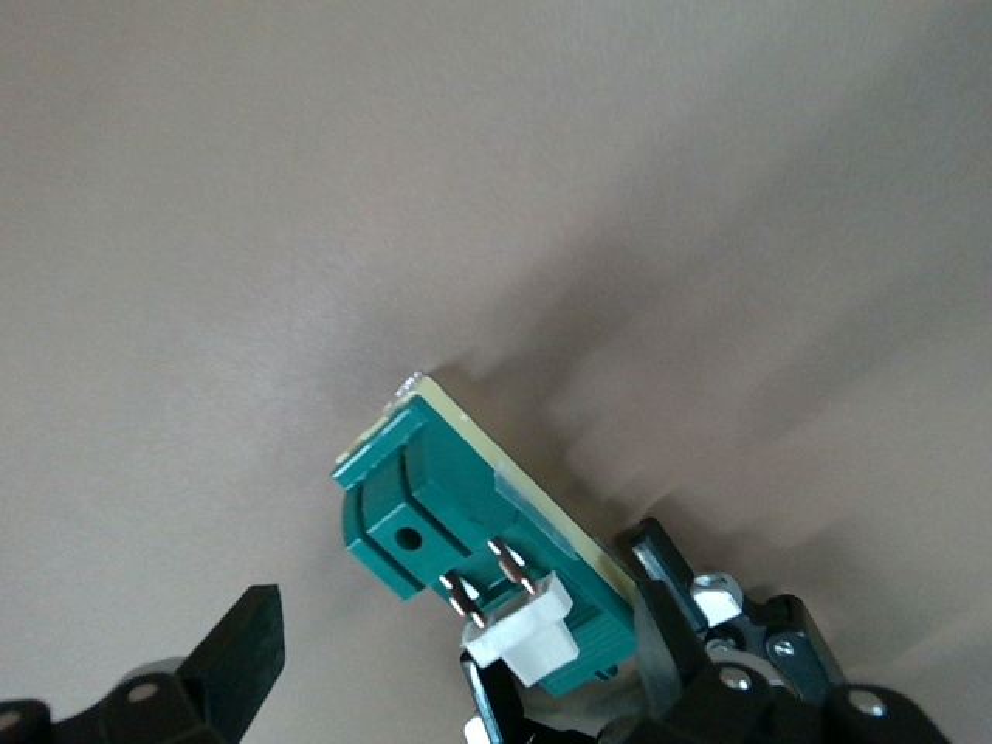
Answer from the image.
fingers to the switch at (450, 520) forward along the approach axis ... 2 cm
